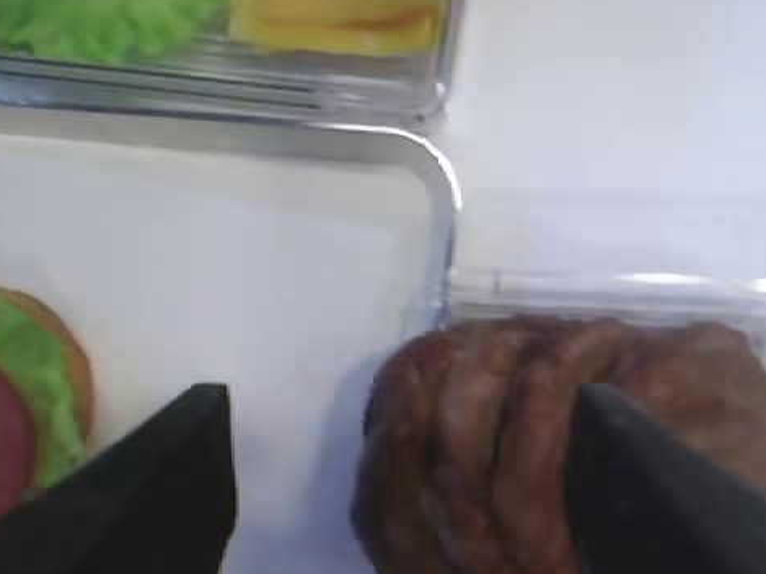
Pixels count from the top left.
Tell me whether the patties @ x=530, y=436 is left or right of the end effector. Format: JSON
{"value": "right"}
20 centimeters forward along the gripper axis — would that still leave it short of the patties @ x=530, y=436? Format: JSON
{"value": false}
